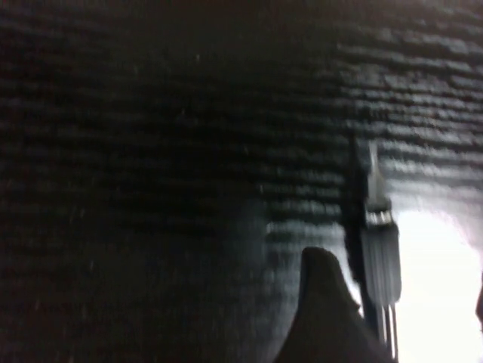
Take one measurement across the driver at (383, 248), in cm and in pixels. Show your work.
Physical size ≈ 1.0 cm
Edges: (361, 250), (398, 248)
Apparent size = sqrt((398 - 361)^2 + (250 - 248)^2) = 37 px
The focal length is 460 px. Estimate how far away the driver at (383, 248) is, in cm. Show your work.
Depth = focal length * physical size / apparent size = 460 * 1.0 / 37 = 12.4 cm
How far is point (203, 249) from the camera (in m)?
0.131
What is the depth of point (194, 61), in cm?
12.1
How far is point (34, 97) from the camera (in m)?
0.117
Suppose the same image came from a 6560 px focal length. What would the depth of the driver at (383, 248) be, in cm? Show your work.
Depth = focal length * physical size / apparent size = 6560 * 1.0 / 37 = 177.3 cm
